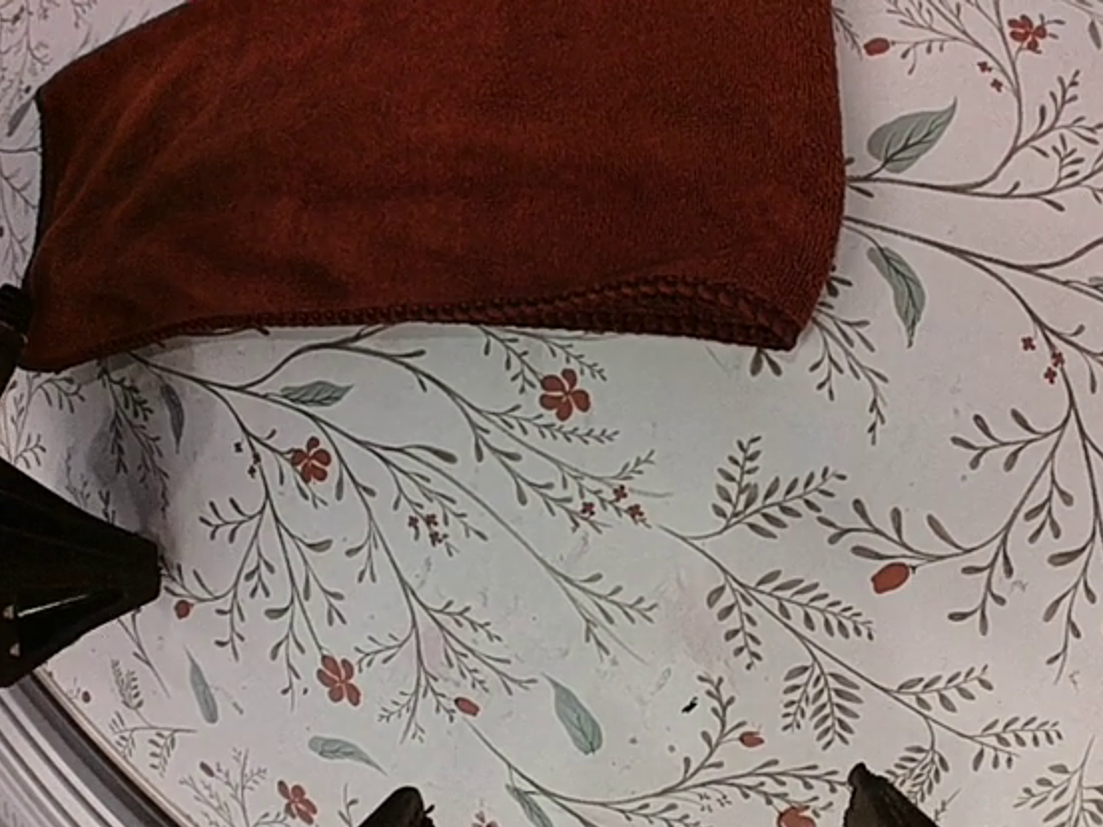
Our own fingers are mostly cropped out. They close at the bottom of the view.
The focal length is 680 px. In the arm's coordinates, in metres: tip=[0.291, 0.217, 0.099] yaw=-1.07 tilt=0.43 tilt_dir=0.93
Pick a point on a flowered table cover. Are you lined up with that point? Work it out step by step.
Flowered table cover: at (609, 588)
Where the gripper would land: (700, 646)
Offset right in the picture: about -0.025 m
Offset up in the picture: about 0.016 m
Picture right, in the arm's axes = (cos(yaw), sin(yaw)) = (cos(-1.07), sin(-1.07)) = (0.480, -0.877)
Picture up, in the arm's axes = (-sin(yaw), cos(yaw)) = (0.877, 0.480)
Move = offset right * picture right + offset up * picture up = -0.025 * (0.480, -0.877) + 0.016 * (0.877, 0.480) = (0.002, 0.030) m
Target = tip + move = (0.291, 0.217) + (0.002, 0.030) = (0.293, 0.247) m
Distance to move = sqrt(0.002^2 + 0.030^2) = 0.030 m
Lined up (within 0.02 m)? 0.030 >= 0.02, so no
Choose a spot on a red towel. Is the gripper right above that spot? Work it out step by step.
Red towel: at (617, 168)
Where the gripper would land: (700, 646)
Offset right in the picture: about -0.017 m
Offset up in the picture: about 0.129 m
Picture right, in the arm's axes = (cos(yaw), sin(yaw)) = (cos(-1.07), sin(-1.07)) = (0.480, -0.877)
Picture up, in the arm's axes = (-sin(yaw), cos(yaw)) = (0.877, 0.480)
Move = offset right * picture right + offset up * picture up = -0.017 * (0.480, -0.877) + 0.129 * (0.877, 0.480) = (0.105, 0.077) m
Target = tip + move = (0.291, 0.217) + (0.105, 0.077) = (0.396, 0.294) m
Distance to move = sqrt(0.105^2 + 0.077^2) = 0.130 m
Lined up (within 0.02 m)? 0.130 >= 0.02, so no
